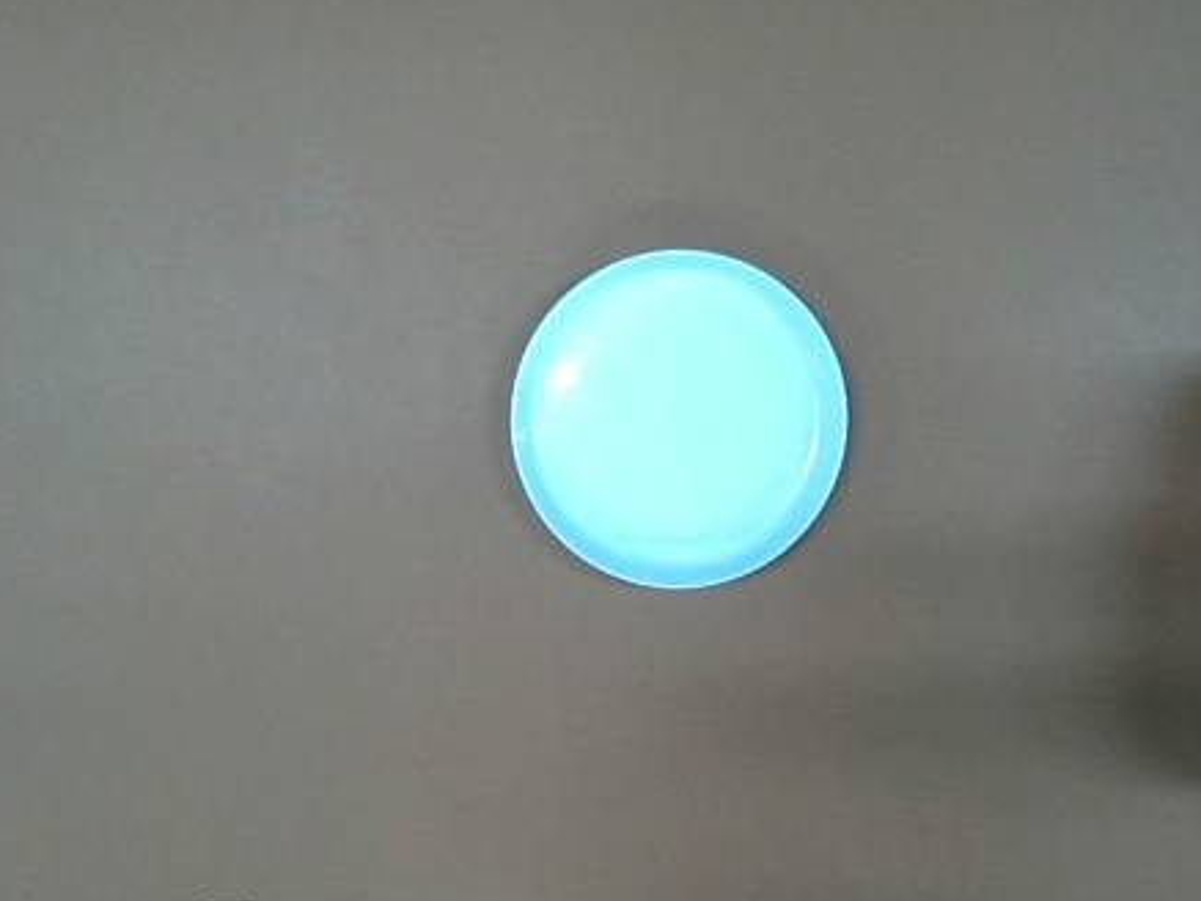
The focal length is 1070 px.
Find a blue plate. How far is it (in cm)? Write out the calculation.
Position in the image: (677, 405)
Edge pixels: (560, 538), (799, 299)
Size in the image = sqrt((799 - 560)^2 + (538 - 299)^2) = 338 px
Physical size ≈ 18.6 cm
Depth = focal length * physical size / size in the image = 1070 * 18.6 / 338 = 58.9 cm
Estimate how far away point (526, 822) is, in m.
0.637
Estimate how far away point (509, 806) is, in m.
0.636
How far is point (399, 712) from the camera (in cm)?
62.9
